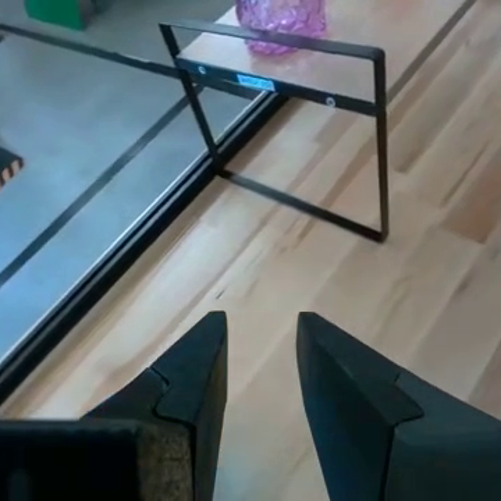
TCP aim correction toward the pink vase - Right 1.7 inches and up 4.1 inches
